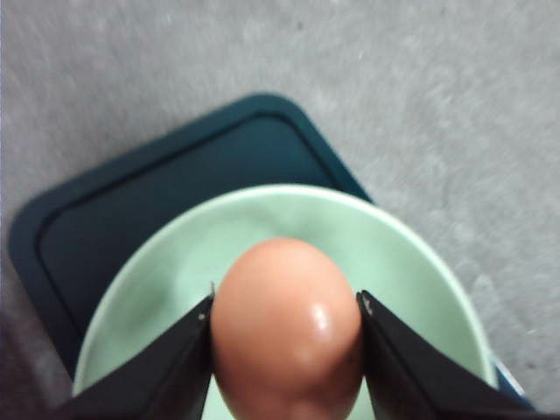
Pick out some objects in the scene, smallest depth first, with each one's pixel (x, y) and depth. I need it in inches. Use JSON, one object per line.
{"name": "light green bowl", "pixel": [174, 269], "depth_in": 6.1}
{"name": "dark blue tray", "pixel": [67, 245], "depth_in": 7.5}

